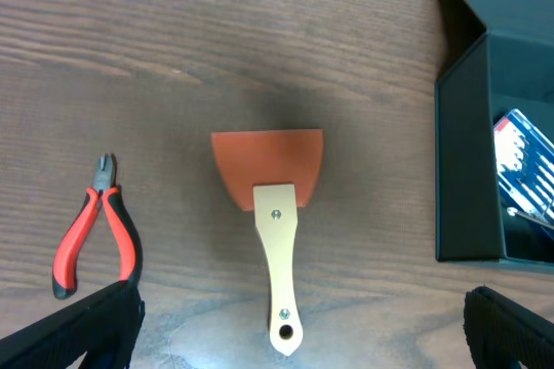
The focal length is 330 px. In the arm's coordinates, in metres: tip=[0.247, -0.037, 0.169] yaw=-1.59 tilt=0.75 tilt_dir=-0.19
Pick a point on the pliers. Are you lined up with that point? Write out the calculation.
Pliers: pixel (103, 191)
Where the gripper would land if lowered vertically: (268, 289)
Offset right in the image ≈ -0.130 m
Offset up in the image ≈ 0.072 m
Image right, in the arm's axes = (cos(yaw), sin(yaw)) = (cos(-1.59), sin(-1.59)) = (-0.019, -1.000)
Image up, in the arm's axes = (-sin(yaw), cos(yaw)) = (1.000, -0.019)
Move = offset right × image right + offset up × image up = -0.130 × (-0.019, -1.000) + 0.072 × (1.000, -0.019) = (0.074, 0.129) m
New position = tip + move = (0.247, -0.037) + (0.074, 0.129) = (0.321, 0.092) m
Length of the move = √(0.074² + 0.129²) = 0.149 m
Lined up (within 0.02 m)? 0.149 ≥ 0.02, so no
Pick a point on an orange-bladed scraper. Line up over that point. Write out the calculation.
Orange-bladed scraper: pixel (267, 159)
Where the gripper would land if lowered vertically: (268, 289)
Offset right in the image ≈ -0.005 m
Offset up in the image ≈ 0.106 m
Image right, in the arm's axes = (cos(yaw), sin(yaw)) = (cos(-1.59), sin(-1.59)) = (-0.019, -1.000)
Image up, in the arm's axes = (-sin(yaw), cos(yaw)) = (1.000, -0.019)
Move = offset right × image right + offset up × image up = -0.005 × (-0.019, -1.000) + 0.106 × (1.000, -0.019) = (0.106, 0.003) m
New position = tip + move = (0.247, -0.037) + (0.106, 0.003) = (0.353, -0.034) m
Length of the move = √(0.106² + 0.003²) = 0.106 m
Lined up already (within 0.02 m)? 0.106 ≥ 0.02, so no
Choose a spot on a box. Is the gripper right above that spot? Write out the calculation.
Box: pixel (543, 65)
Where the gripper would land if lowered vertically: (268, 289)
Offset right in the image ≈ 0.231 m
Offset up in the image ≈ 0.192 m
Image right, in the arm's axes = (cos(yaw), sin(yaw)) = (cos(-1.59), sin(-1.59)) = (-0.019, -1.000)
Image up, in the arm's axes = (-sin(yaw), cos(yaw)) = (1.000, -0.019)
Move = offset right × image right + offset up × image up = 0.231 × (-0.019, -1.000) + 0.192 × (1.000, -0.019) = (0.188, -0.235) m
New position = tip + move = (0.247, -0.037) + (0.188, -0.235) = (0.435, -0.272) m
Length of the move = √(0.188² + (-0.235)²) = 0.301 m
Lined up (within 0.02 m)? 0.301 ≥ 0.02, so no
